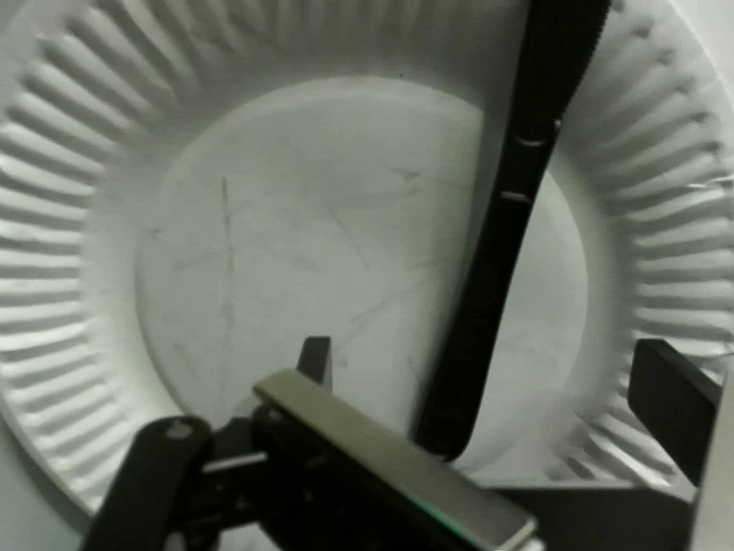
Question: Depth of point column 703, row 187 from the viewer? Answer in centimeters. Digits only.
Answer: 15.0

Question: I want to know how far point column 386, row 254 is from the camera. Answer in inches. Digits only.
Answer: 6.7

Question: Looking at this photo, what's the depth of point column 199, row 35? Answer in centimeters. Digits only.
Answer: 14.9

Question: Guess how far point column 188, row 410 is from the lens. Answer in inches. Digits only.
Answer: 7.6

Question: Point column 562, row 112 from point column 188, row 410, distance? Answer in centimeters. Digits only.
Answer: 15.0

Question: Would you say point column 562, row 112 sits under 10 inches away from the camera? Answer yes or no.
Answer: yes

